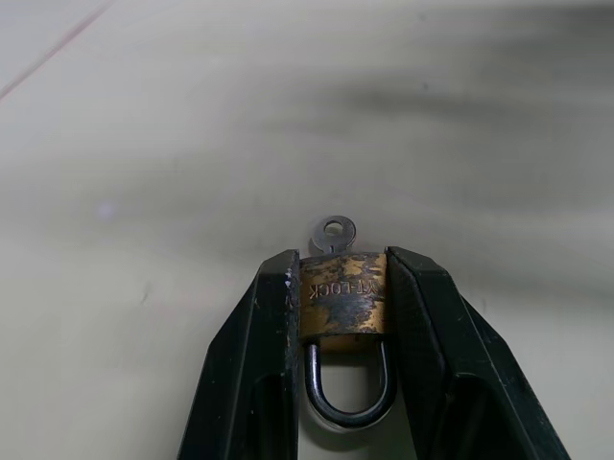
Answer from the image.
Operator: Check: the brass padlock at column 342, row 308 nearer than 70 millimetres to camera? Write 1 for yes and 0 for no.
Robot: 0
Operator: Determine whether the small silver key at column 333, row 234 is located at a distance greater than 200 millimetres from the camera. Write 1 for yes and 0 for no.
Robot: 0
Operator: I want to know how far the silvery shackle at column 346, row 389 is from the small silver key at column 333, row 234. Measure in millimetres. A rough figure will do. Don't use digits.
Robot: Forty-three millimetres
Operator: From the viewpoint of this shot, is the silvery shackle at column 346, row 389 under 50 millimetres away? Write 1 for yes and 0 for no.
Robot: 0
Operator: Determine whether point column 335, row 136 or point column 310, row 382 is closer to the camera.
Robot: Point column 310, row 382
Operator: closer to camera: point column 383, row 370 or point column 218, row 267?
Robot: Point column 383, row 370
